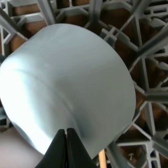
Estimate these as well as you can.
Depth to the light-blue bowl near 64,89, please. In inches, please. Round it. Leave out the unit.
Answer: 4
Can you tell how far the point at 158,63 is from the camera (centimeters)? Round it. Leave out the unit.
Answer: 20
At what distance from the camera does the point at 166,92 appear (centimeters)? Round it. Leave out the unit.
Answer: 15
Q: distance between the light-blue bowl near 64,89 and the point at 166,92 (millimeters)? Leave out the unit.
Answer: 99
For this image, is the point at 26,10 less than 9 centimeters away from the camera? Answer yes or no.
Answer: no
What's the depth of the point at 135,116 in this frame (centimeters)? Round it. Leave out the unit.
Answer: 19
